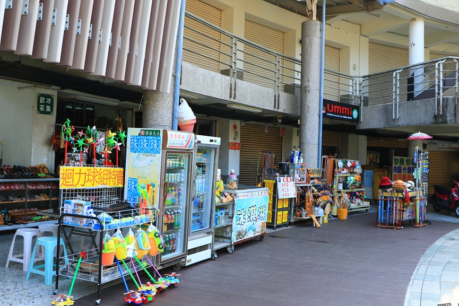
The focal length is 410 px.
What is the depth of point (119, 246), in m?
4.867
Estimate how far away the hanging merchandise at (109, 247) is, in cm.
473.4
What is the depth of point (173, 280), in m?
5.332
